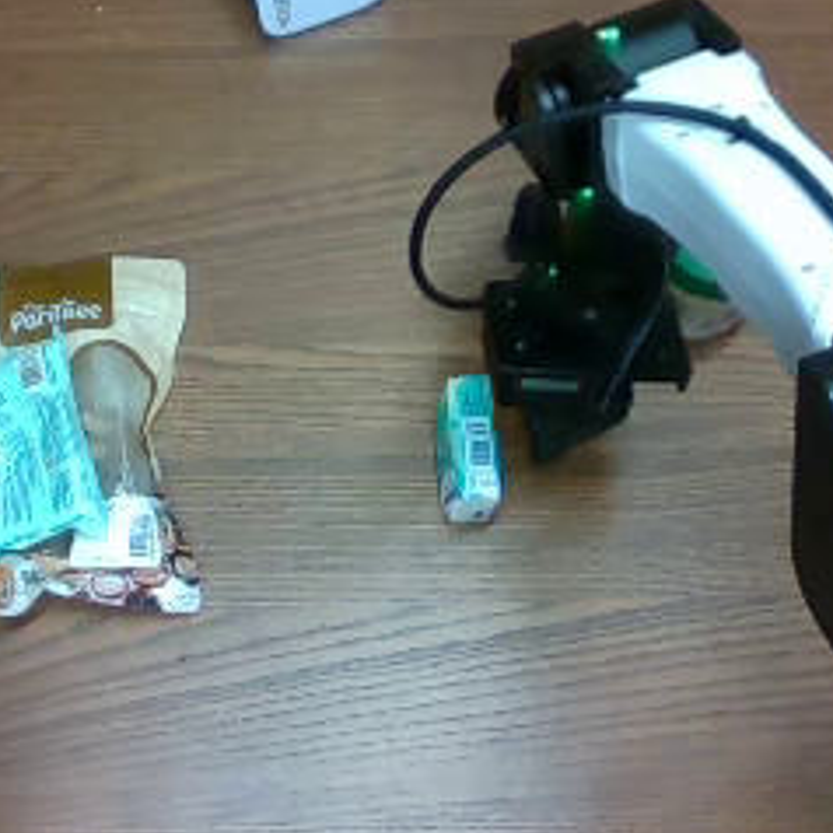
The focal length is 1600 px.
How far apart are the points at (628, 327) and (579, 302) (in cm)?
2.8
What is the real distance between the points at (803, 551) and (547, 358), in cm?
23.7
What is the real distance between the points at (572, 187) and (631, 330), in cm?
10.1
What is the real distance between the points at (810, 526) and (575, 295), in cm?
23.0
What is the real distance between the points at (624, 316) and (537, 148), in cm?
10.8
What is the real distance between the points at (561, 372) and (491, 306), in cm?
5.5
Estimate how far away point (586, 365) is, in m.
0.792
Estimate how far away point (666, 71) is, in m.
0.654
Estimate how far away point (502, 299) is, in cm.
82.4
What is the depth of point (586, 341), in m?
0.782
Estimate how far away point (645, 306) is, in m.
0.770
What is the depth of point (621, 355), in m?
0.790
